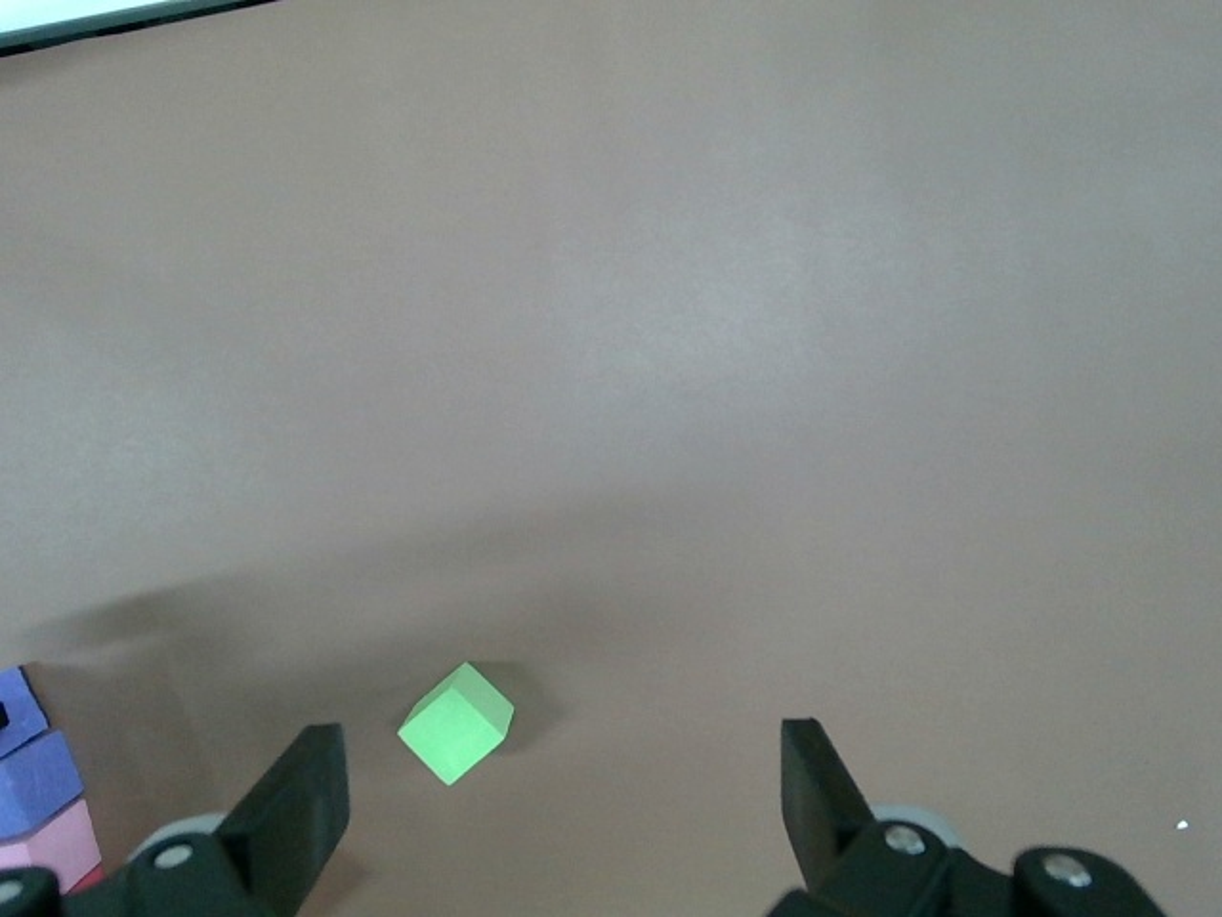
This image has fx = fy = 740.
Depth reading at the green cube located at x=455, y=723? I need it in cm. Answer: 57.1 centimetres
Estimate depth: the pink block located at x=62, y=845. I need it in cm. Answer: 60.7 centimetres
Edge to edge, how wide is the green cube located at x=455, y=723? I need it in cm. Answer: 8.0 centimetres
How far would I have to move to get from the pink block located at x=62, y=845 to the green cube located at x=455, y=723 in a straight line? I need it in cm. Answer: 35.5 centimetres
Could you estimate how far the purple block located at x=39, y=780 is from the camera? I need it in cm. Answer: 60.1 centimetres
